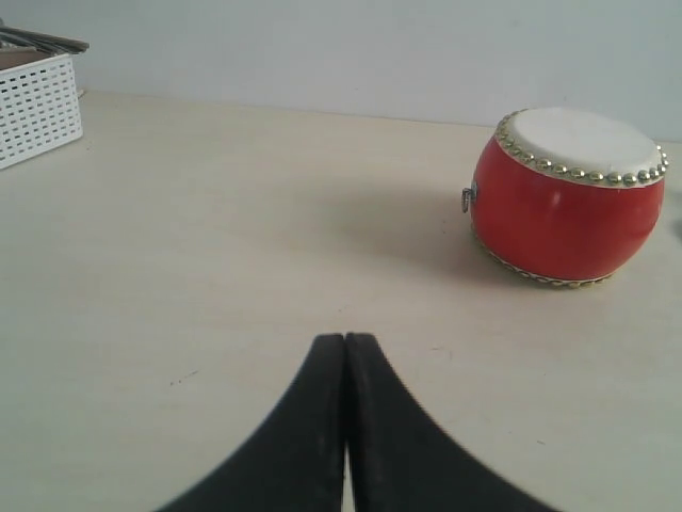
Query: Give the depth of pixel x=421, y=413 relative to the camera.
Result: Looks like 3.3 inches.
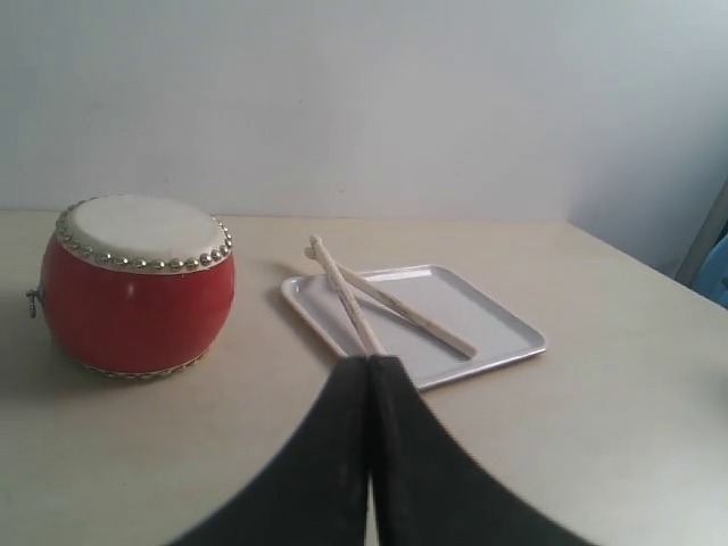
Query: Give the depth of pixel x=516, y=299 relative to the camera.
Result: Looks like 28.4 inches.
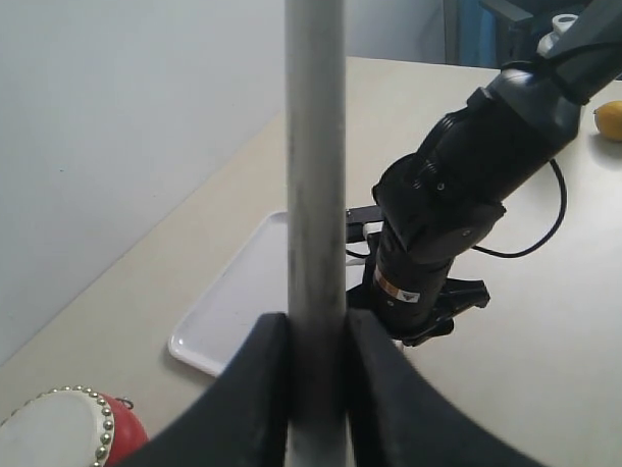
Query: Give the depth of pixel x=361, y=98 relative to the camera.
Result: Looks like 37.0 inches.
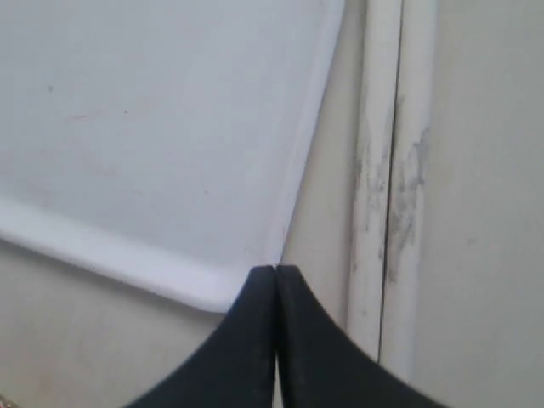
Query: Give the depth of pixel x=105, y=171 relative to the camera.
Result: Looks like 8.3 inches.
